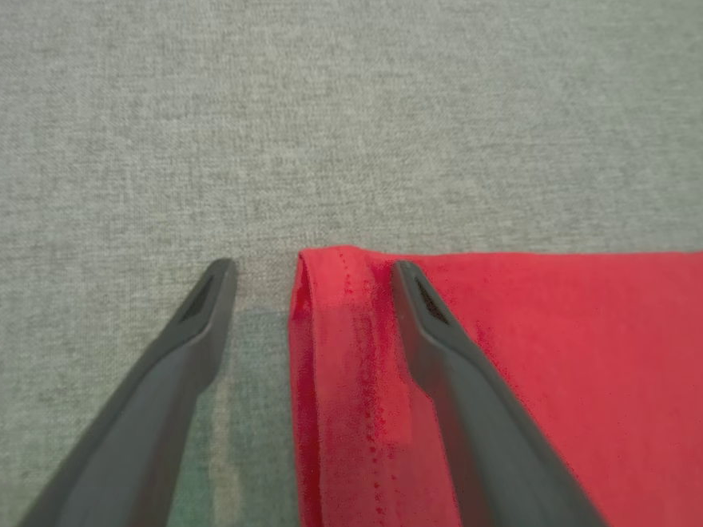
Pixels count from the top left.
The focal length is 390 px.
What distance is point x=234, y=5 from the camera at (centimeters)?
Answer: 11.9 centimeters.
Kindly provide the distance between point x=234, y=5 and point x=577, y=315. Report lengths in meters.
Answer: 0.139 meters.
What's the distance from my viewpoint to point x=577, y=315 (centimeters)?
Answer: 11.4 centimeters.
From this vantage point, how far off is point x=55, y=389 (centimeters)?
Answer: 8.2 centimeters.
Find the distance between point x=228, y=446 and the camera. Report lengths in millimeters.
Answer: 87 millimeters.
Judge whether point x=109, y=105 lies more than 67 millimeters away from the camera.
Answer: Yes.
